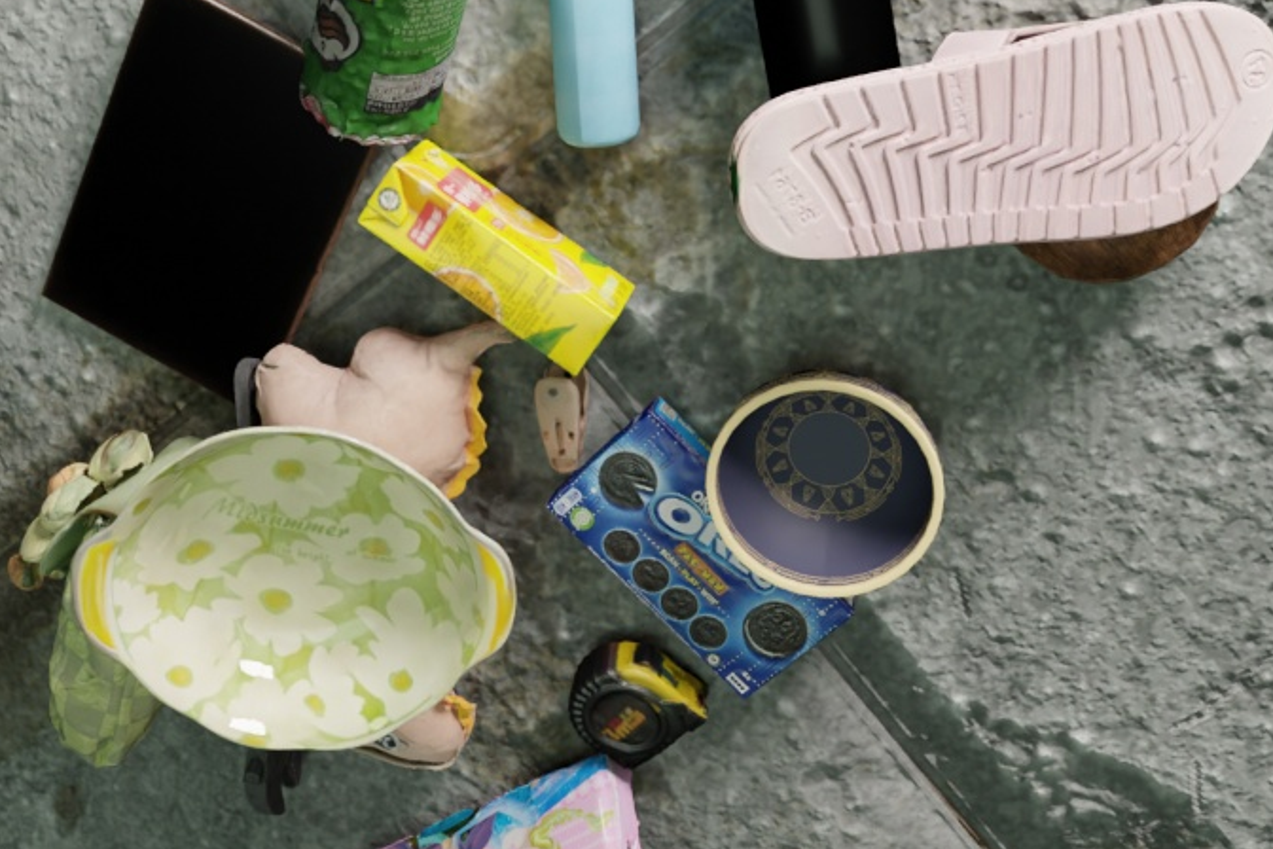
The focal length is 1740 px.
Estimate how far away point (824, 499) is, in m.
0.830
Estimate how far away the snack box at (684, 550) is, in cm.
91.2
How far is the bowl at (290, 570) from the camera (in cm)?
88.0
